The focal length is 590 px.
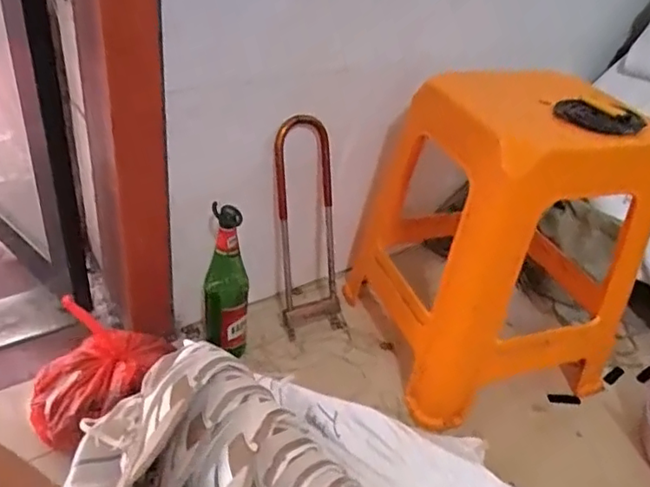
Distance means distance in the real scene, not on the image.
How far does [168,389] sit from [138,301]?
648mm

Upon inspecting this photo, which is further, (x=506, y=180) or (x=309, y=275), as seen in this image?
(x=309, y=275)

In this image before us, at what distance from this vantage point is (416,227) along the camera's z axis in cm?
113.2

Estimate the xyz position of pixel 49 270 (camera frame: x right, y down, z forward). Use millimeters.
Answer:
(-551, 55, 1153)

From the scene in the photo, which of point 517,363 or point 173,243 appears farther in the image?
point 173,243

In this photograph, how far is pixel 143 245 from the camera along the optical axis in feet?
3.897

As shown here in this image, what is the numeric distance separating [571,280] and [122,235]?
905mm

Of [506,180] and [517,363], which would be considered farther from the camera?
[517,363]

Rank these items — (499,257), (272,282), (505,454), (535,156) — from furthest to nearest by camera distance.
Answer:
(272,282) → (505,454) → (499,257) → (535,156)

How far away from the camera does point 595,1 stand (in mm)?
1419

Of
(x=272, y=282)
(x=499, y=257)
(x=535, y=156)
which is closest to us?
(x=535, y=156)

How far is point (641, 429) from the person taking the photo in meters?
0.942

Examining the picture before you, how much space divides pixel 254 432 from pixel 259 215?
1.797 ft

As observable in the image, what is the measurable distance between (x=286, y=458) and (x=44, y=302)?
0.623 metres

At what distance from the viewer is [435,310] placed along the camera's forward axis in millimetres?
877

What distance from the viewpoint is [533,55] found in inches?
57.50

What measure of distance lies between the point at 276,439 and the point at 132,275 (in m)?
0.742

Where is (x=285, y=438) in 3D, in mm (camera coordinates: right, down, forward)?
(-41, 205, 612)

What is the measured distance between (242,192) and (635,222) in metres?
0.635

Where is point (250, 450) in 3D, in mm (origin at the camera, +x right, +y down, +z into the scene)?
(-74, 205, 579)

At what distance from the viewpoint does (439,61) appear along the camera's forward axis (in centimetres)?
129.8

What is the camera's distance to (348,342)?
1.084 meters

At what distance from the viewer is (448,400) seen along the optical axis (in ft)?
3.051
